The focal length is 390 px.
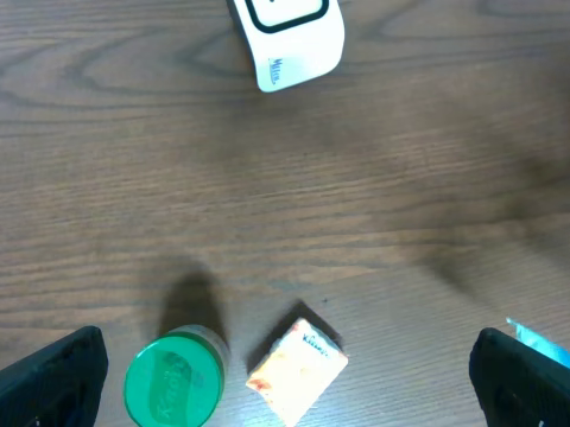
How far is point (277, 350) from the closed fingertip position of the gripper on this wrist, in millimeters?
237

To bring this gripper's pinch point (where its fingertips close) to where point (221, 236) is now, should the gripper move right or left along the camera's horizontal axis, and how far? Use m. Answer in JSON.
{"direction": "left", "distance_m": 0.059}

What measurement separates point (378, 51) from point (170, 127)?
23.1 cm

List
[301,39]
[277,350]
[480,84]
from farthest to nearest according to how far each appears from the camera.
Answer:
[480,84], [301,39], [277,350]

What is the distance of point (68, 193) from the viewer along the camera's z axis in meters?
0.358

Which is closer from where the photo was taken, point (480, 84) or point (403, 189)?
point (403, 189)

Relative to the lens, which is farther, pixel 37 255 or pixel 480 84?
pixel 480 84

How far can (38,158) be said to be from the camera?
363 millimetres

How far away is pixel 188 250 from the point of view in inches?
14.04

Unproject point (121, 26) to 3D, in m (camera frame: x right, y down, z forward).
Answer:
(-0.168, -0.192, 0.394)

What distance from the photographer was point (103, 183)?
36.3cm

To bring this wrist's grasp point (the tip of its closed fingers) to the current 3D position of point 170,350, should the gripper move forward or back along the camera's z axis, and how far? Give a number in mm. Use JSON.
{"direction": "forward", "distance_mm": 165}

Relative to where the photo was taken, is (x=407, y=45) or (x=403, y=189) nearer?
(x=403, y=189)

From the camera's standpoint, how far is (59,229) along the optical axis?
352 mm

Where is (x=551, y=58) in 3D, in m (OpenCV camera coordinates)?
(0.295, -0.172, 0.422)

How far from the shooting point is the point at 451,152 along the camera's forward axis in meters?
0.393

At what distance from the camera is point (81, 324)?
0.338 metres

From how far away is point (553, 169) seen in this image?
1.302 feet

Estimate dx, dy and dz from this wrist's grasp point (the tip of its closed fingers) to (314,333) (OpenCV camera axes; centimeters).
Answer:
(2.5, 6.7, 22.8)

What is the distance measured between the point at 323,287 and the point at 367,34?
271 millimetres

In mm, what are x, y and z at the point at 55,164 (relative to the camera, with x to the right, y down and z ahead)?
(-217, -47, 363)

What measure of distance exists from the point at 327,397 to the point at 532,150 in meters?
0.325

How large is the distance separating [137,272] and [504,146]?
1.264ft

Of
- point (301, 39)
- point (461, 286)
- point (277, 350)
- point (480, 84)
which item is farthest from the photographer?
point (480, 84)

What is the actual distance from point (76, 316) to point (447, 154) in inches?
15.12

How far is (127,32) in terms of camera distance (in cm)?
39.3

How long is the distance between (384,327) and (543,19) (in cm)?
38.9
